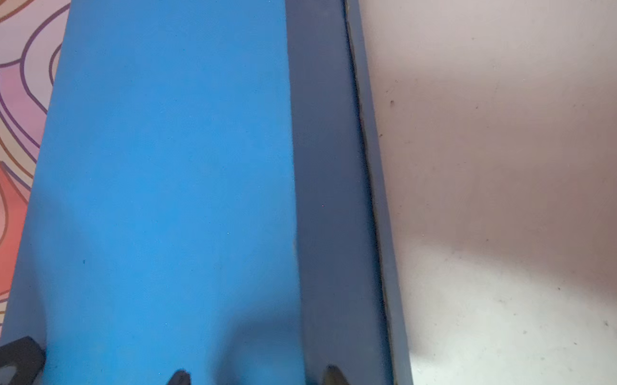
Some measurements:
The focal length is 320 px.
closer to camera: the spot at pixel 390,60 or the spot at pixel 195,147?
the spot at pixel 195,147
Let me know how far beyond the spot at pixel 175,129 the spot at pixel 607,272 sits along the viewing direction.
2.0 inches
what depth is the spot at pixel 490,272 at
8.2 inches
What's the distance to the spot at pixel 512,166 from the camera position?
8.8 inches
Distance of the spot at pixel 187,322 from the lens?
4.3 inches
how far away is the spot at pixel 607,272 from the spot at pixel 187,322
8.4 inches
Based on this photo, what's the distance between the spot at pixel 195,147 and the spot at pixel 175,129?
0.8 inches
